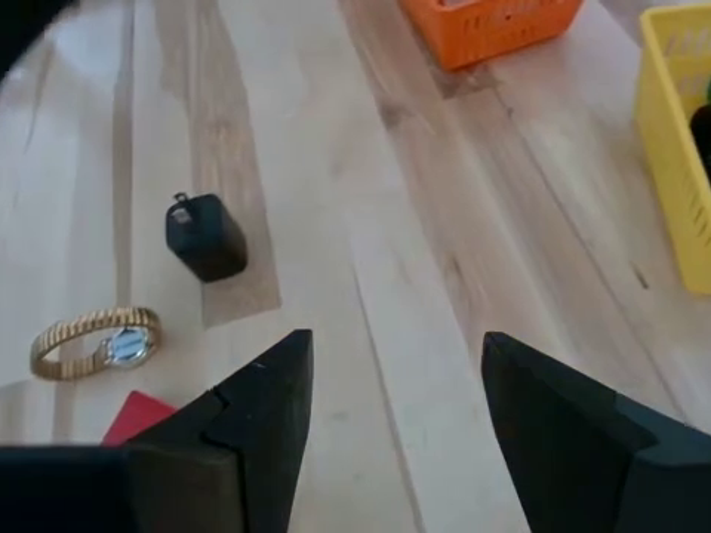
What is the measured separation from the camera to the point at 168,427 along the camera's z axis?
0.06 metres

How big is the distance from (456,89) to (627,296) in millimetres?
173

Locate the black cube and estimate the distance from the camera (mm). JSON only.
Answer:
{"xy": [206, 239], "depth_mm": 252}

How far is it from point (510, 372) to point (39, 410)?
269 millimetres

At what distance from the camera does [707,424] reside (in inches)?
8.06

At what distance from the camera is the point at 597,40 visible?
325mm

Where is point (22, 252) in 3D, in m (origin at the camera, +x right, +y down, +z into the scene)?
(-0.221, -0.009, 0.319)

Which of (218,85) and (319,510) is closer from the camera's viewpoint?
(319,510)

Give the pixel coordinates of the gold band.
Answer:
(95, 341)

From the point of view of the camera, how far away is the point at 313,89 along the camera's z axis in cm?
34.9

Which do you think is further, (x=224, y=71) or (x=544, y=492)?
(x=224, y=71)

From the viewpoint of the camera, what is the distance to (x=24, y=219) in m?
0.33

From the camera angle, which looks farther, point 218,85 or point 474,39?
point 218,85

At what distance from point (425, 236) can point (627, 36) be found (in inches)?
8.04

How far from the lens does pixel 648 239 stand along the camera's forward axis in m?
0.25

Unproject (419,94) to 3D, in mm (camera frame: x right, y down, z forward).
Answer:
(44, -117, 329)

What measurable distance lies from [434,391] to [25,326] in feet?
0.81

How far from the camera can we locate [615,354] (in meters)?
0.23

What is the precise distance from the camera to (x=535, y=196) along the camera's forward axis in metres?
0.28
